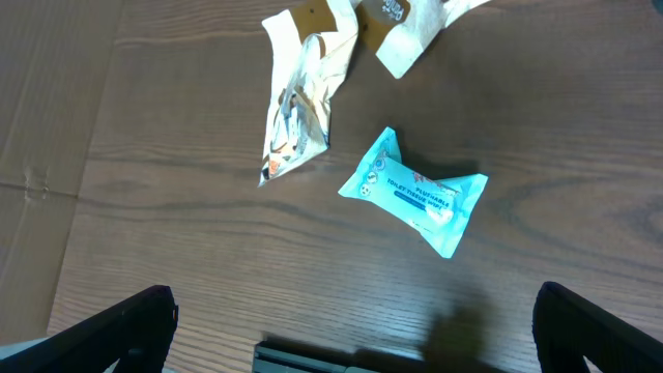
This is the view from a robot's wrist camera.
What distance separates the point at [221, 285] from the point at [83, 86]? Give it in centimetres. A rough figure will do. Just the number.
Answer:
38
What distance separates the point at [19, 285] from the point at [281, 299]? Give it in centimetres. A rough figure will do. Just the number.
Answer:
37
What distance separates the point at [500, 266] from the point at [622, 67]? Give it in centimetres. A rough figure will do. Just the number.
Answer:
22
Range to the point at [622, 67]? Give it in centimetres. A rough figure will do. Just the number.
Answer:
32
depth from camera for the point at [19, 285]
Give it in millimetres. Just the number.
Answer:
453
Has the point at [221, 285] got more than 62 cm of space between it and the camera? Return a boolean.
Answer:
False
